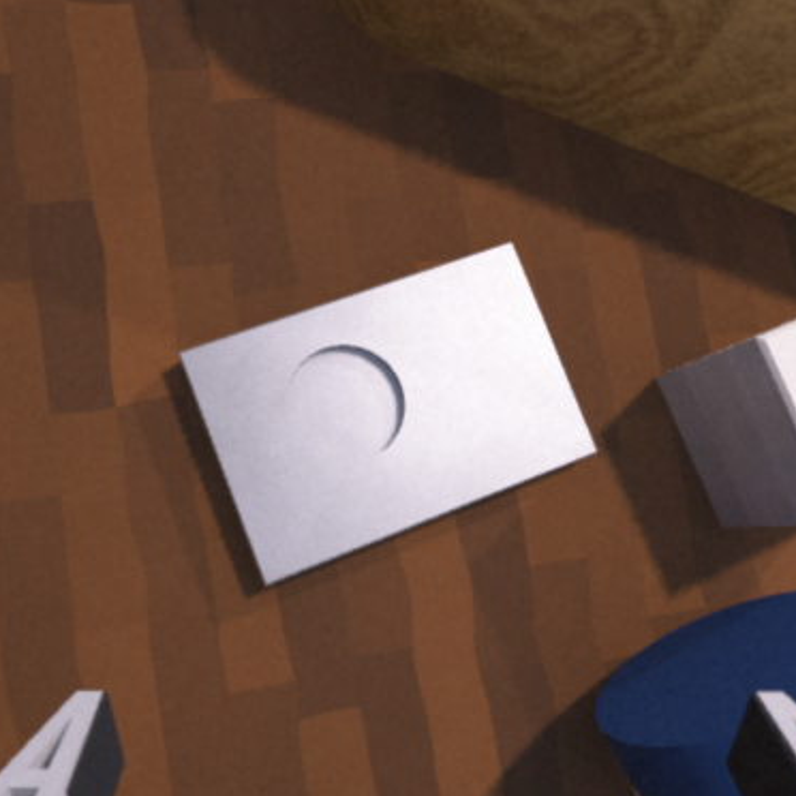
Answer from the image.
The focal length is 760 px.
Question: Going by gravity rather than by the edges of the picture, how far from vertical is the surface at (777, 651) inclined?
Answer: 0°

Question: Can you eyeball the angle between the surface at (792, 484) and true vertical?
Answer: 0°

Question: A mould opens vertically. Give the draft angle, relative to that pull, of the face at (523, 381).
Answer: 90°

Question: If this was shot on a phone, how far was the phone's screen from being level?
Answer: 15°

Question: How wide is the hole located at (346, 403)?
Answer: 32 mm

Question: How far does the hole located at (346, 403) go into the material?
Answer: 4 mm

